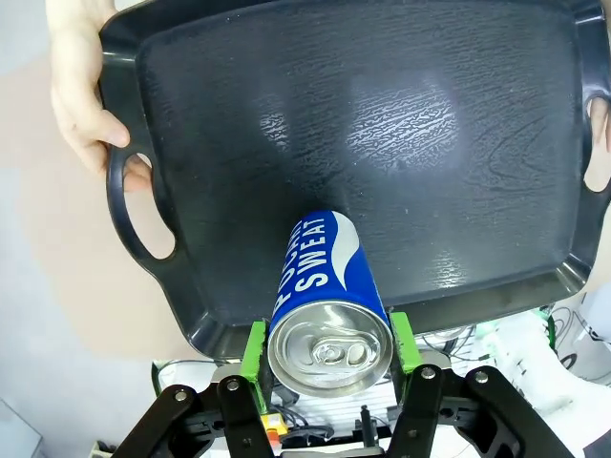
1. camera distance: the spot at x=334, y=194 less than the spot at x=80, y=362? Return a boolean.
True
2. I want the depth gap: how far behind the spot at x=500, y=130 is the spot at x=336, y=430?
67.2 centimeters.
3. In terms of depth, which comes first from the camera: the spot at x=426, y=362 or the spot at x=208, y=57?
The spot at x=426, y=362.
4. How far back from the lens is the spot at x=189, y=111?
25.3 centimeters.
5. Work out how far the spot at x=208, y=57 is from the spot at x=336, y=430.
102.2 centimeters.
